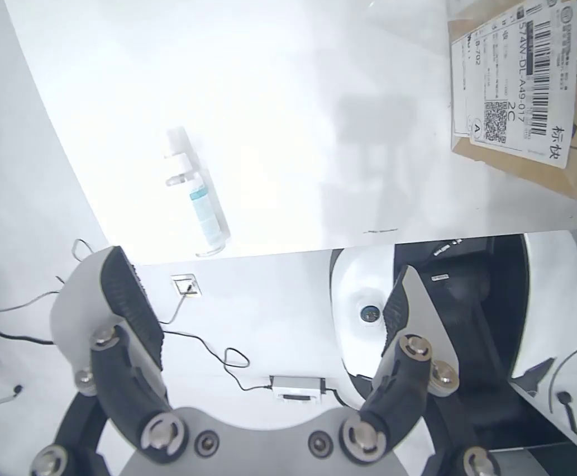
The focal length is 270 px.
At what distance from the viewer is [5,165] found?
39.33 inches

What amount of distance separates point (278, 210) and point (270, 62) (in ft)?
0.473

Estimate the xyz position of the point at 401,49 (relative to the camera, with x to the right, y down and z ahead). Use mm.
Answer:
(98, -163, 241)

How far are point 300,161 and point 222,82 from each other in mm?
107

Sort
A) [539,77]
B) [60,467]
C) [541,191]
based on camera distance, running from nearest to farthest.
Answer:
[60,467]
[539,77]
[541,191]

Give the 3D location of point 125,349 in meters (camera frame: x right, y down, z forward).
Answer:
(-0.045, 0.031, 0.068)

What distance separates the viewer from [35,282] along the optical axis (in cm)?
123.7

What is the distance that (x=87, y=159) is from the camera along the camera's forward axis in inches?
12.01

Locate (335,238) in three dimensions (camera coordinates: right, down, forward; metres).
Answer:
(0.055, 0.001, 0.323)

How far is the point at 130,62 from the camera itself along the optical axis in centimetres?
25.8

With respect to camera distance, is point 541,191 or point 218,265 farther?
point 218,265

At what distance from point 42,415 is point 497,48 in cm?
295.7

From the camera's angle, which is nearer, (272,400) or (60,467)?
(60,467)

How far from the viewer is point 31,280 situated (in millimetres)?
1233

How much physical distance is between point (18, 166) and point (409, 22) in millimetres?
1460

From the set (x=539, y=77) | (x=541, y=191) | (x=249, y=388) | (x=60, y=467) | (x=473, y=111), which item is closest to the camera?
(x=60, y=467)

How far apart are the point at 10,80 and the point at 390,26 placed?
4.425 feet

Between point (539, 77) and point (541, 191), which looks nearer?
point (539, 77)

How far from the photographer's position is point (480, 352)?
65.6cm

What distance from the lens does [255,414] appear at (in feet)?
4.714

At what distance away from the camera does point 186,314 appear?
1209mm

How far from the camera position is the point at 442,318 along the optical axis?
0.718 meters

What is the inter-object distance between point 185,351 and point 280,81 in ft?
4.592
